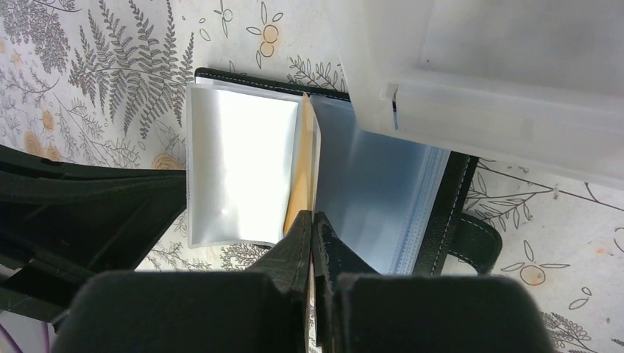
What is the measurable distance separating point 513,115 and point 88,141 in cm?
31.9

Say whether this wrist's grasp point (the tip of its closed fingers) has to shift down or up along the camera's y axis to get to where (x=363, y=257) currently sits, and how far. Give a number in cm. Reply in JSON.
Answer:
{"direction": "down", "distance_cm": 2.2}

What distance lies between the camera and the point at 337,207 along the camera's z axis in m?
0.165

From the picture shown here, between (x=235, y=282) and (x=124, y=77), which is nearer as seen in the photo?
(x=235, y=282)

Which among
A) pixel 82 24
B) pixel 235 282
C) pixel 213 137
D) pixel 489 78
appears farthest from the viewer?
pixel 82 24

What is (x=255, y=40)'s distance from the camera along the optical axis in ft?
0.565

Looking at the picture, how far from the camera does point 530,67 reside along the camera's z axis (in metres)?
0.118

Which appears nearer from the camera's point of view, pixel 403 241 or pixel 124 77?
pixel 403 241

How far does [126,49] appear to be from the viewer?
0.739 feet

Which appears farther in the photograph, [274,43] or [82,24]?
[82,24]

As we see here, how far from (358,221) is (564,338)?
0.329 ft

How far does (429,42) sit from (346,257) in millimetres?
98

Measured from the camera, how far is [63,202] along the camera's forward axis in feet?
0.496

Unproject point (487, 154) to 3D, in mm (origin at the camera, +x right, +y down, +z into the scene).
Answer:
(56, -9, 103)

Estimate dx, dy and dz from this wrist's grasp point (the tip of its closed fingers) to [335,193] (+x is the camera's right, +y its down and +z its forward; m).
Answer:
(0.012, -0.011, 0.014)

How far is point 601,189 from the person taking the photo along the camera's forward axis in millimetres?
117

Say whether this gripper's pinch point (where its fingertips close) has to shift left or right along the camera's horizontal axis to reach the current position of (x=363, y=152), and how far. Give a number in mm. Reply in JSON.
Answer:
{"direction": "right", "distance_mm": 24}

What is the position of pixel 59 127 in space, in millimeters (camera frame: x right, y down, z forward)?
(-241, -50, 297)

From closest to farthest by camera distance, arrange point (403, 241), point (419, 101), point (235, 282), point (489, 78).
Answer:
point (235, 282) < point (419, 101) < point (489, 78) < point (403, 241)

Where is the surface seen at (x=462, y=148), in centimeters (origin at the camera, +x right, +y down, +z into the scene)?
(4.9, -1.1, 10.6)

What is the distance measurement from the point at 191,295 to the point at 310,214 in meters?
0.106

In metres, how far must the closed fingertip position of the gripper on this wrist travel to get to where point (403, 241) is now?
0.044

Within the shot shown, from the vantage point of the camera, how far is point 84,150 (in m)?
0.286

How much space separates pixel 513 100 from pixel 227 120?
0.133 m

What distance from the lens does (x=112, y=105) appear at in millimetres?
248

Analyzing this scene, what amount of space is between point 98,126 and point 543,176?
1.015 feet

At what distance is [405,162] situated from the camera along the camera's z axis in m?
0.143
